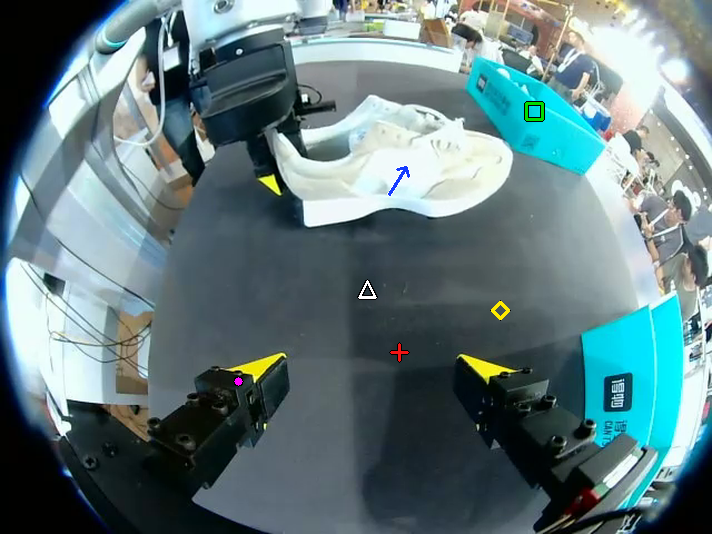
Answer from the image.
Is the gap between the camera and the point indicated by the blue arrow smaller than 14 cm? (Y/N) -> N
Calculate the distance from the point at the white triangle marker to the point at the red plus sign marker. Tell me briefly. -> Approximately 7.8 cm.
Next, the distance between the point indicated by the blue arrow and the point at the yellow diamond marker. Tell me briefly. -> Just about 20.6 cm.
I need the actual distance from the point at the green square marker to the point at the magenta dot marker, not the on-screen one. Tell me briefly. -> Approximately 57.9 cm.
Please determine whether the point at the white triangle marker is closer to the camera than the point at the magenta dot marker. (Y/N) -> N
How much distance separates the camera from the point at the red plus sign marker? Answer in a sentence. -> I'd say 23.8 cm.
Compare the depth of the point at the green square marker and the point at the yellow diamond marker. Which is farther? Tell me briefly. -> The point at the green square marker.
